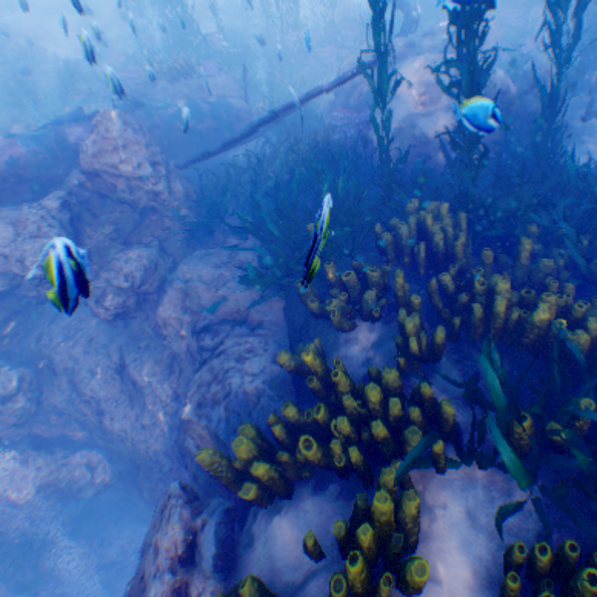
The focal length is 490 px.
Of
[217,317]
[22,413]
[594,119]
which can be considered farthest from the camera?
[594,119]

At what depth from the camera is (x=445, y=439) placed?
4.27 m

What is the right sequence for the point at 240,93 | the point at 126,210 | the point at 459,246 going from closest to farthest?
the point at 459,246 → the point at 126,210 → the point at 240,93

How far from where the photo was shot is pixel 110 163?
8.98 m

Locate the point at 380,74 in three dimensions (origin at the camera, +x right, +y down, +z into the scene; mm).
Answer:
(1219, -3302, 6829)

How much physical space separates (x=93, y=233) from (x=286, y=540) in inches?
274

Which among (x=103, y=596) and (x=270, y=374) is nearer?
(x=270, y=374)

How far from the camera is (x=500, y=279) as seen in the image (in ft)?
16.2

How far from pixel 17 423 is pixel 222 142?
6.74 meters

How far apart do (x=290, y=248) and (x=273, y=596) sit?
207 inches

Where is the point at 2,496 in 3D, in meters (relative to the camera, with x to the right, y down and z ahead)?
(-5.76, 3.81, 11.02)

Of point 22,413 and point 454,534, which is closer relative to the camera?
point 454,534

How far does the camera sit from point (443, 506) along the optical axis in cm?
401

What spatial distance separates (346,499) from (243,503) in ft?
4.32

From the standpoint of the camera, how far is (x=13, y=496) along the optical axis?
1063 centimetres

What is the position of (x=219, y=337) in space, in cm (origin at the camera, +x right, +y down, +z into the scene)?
(-107, 51, 722)

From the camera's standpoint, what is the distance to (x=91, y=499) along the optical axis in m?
13.3

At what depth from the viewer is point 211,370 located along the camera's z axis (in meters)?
6.48

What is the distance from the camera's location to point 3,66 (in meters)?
21.9

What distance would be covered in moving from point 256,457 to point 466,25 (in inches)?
207

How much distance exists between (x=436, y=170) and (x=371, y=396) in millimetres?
6657

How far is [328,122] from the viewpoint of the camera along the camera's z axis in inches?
565

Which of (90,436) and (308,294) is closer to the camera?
(308,294)
